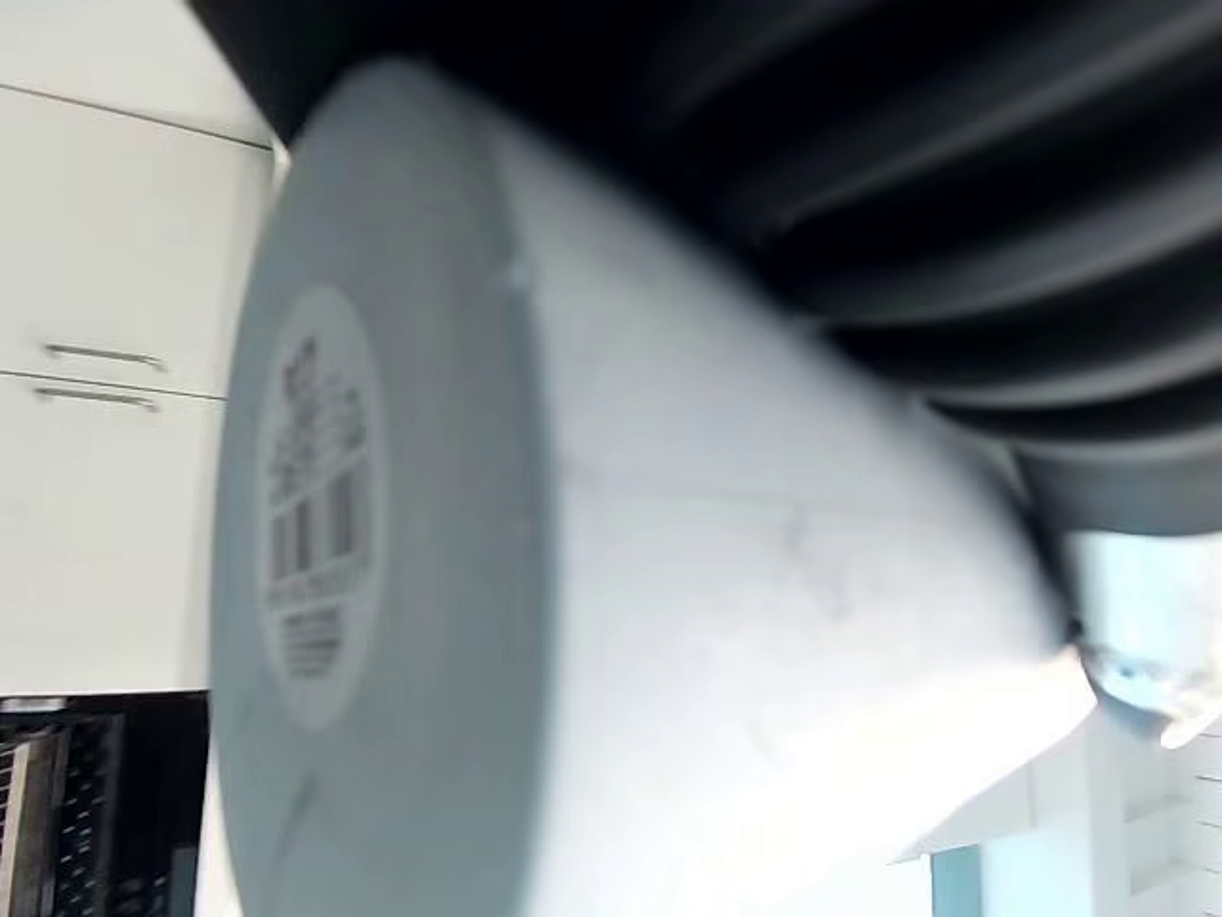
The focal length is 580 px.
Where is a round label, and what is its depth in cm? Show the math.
Pixel: (319, 514)
Opposite edges: (315, 727), (326, 289)
Span in the image = √((326 - 315)² + (727 - 289)²) = 438 px
Physical span ≈ 5.0 cm
Depth = focal length · physical span / span in the image = 580 · 5.0 / 438 = 6.6 cm
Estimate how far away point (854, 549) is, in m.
0.060
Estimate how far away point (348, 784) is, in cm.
6.2
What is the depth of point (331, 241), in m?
0.063
